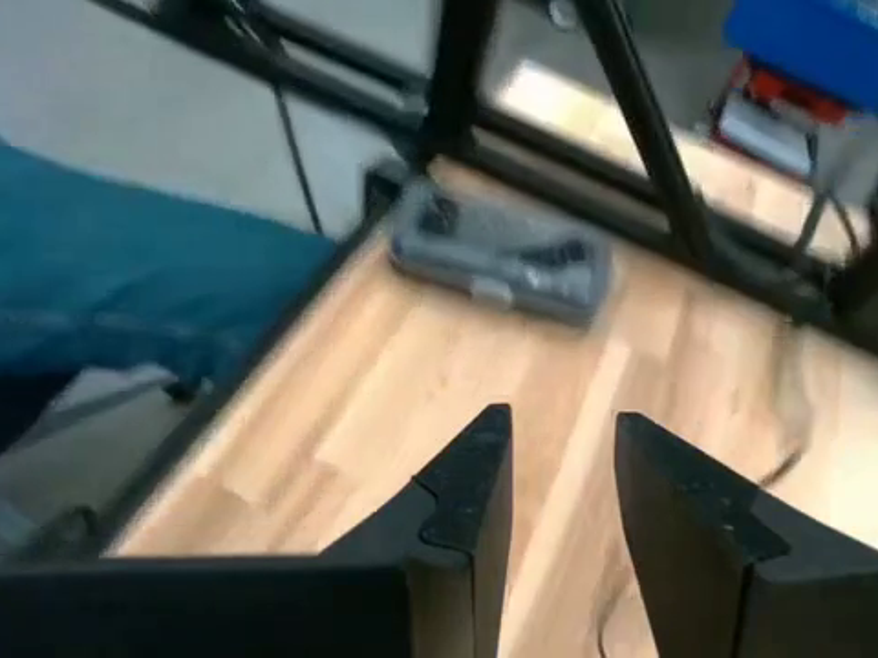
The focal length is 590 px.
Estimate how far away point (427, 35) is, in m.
1.903
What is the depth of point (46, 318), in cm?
48.4
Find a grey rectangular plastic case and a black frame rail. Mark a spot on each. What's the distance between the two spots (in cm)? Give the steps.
Grey rectangular plastic case: pixel (511, 254), depth ~ 41.2 cm
Black frame rail: pixel (432, 116), depth ~ 46.3 cm
Offset in the image plane ~ 13.1 cm
Depth offset = 46.3 - 41.2 = 5.1 cm
Distance = sqrt(offset in the image plane**2 + depth offset**2) = sqrt(13.1**2 + 5.1**2) = 14.1 cm
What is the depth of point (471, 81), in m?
0.434
